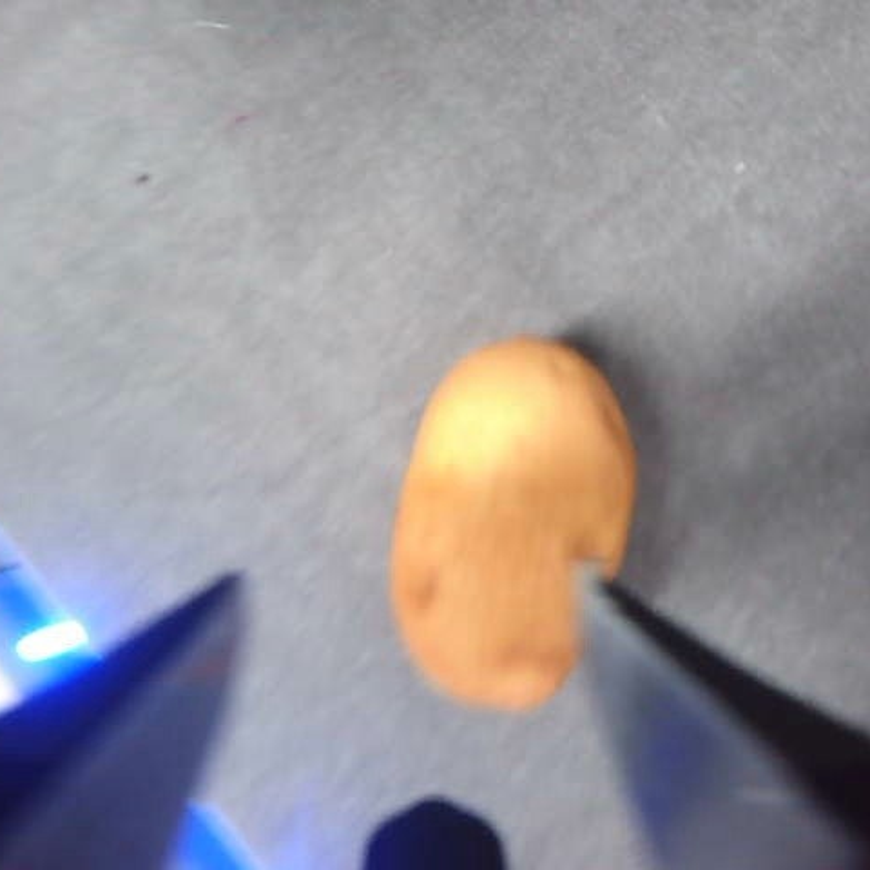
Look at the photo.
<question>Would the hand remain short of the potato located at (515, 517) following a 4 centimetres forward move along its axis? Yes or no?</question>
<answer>yes</answer>
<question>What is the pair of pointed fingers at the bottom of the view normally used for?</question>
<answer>Grasping and picking things up</answer>
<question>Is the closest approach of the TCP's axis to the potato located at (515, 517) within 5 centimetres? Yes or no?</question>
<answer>yes</answer>
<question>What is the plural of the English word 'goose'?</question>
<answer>Geese</answer>
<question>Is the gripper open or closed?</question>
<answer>The gripper is open.</answer>
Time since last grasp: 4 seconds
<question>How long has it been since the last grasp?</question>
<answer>4 seconds</answer>
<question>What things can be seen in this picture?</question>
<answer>A rounded yellowish-brown object on a grey surface, two gripper fingers, a dark rounded shape at the bottom edge and a bright blue glow at the lower left.</answer>
